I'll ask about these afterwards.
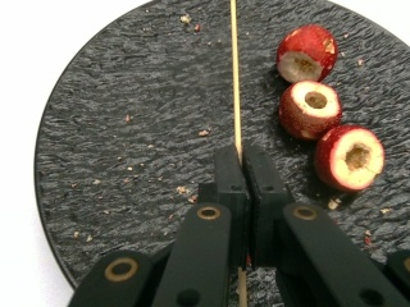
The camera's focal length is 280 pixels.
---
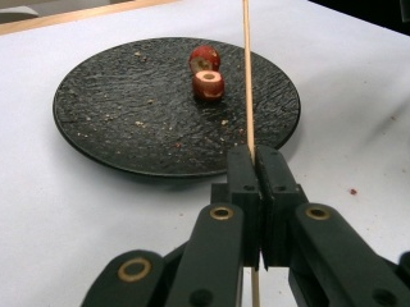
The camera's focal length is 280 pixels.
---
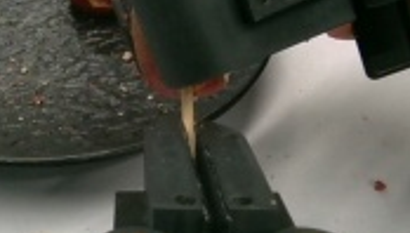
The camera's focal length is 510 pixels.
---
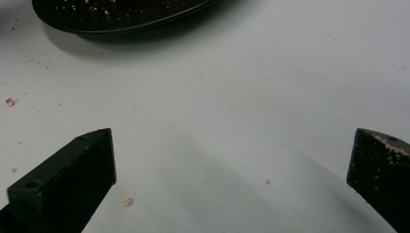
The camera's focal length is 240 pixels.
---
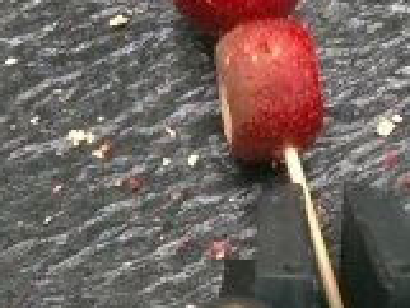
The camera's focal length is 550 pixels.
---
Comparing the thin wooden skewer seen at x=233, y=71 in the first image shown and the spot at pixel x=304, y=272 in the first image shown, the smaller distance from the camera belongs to the spot at pixel x=304, y=272 in the first image shown.
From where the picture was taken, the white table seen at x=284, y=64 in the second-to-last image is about 15 cm away.
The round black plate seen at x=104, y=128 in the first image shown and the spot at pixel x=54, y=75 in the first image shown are 7 cm apart.
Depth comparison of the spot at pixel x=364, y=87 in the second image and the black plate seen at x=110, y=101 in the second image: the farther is the spot at pixel x=364, y=87 in the second image.
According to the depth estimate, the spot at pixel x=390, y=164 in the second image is 22 cm from the camera.
